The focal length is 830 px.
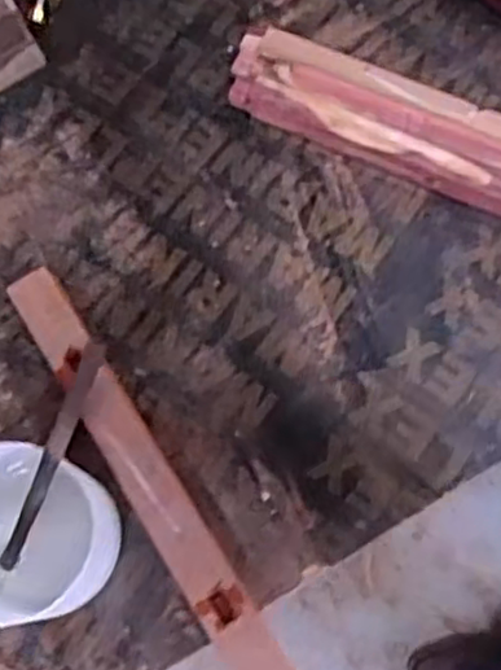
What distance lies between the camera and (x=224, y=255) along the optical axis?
0.589 m

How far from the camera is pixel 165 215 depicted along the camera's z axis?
23.62 inches

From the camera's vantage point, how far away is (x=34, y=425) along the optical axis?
56.4cm

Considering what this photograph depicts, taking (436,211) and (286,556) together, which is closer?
(286,556)

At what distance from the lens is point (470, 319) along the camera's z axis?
0.557 metres

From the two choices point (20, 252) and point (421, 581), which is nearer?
point (20, 252)

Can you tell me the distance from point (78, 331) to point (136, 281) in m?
0.061

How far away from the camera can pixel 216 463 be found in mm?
544

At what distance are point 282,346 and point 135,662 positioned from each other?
223mm

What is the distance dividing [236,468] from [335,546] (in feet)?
0.268

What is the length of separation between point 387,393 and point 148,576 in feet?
0.642

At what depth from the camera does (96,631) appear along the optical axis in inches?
20.33

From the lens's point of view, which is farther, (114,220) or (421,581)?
(421,581)

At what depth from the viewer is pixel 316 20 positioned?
63.7 cm

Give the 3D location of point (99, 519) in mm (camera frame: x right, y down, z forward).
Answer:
(-94, 115, 517)

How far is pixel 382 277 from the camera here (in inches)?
22.45

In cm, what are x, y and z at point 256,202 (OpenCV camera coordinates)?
(0.5, -9.4, 59.8)

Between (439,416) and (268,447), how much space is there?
0.115 metres

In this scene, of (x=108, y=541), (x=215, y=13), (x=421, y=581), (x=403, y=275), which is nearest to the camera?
(x=108, y=541)

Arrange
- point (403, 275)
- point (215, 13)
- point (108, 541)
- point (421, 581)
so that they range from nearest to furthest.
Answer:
1. point (108, 541)
2. point (403, 275)
3. point (215, 13)
4. point (421, 581)

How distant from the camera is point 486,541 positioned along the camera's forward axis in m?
1.227

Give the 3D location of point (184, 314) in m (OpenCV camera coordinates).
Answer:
(-0.045, -0.014, 0.578)

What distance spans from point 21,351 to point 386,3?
14.71 inches
